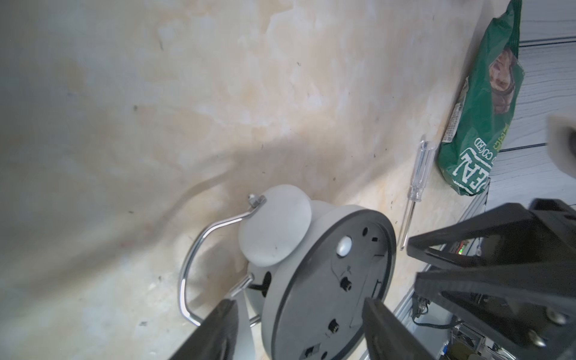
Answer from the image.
> tell me up or down in the wrist image to point at the dark green foil bag located at (483, 113)
Up
> What's the lateral misalignment of the dark green foil bag located at (483, 113) relative to the jaws? Report lengths in centimetres.
Right by 26.2 cm
> Guess how far the dark green foil bag located at (483, 113) is from the lens. Report lengths in centimetres.
Approx. 27.9 cm
